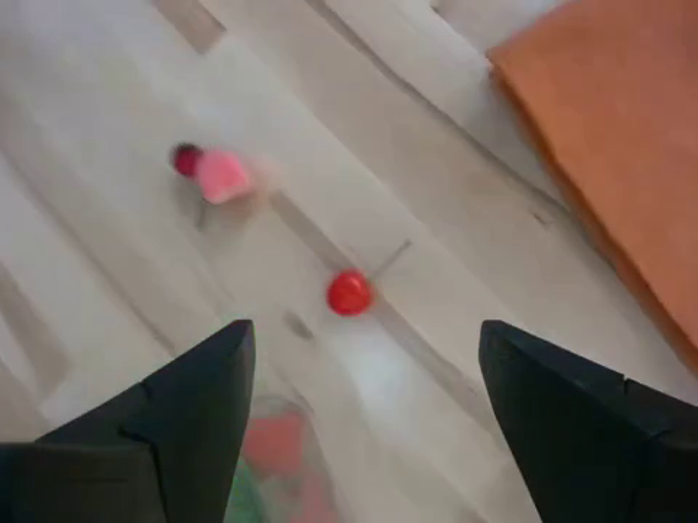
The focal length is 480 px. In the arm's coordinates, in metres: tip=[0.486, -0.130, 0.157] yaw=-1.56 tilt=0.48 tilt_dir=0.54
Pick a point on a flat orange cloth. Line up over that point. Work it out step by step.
Flat orange cloth: at (672, 160)
Going straight down, the gripper lands at: (429, 309)
Gap right in the picture ≈ 0.117 m
Gap up in the picture ≈ 0.074 m
Picture right, in the arm's axes = (cos(yaw), sin(yaw)) = (cos(-1.56), sin(-1.56)) = (0.011, -1.000)
Picture up, in the arm's axes = (-sin(yaw), cos(yaw)) = (1.000, 0.011)
Move = gap right · picture right + gap up · picture up = 0.117 · (0.011, -1.000) + 0.074 · (1.000, 0.011) = (0.075, -0.116) m
Goal = tip + move = (0.486, -0.130) + (0.075, -0.116) = (0.561, -0.246) m
Length of the move = √(0.075² + (-0.116)²) = 0.138 m
Lined up already (within 0.02 m)? 0.138 ≥ 0.02, so no
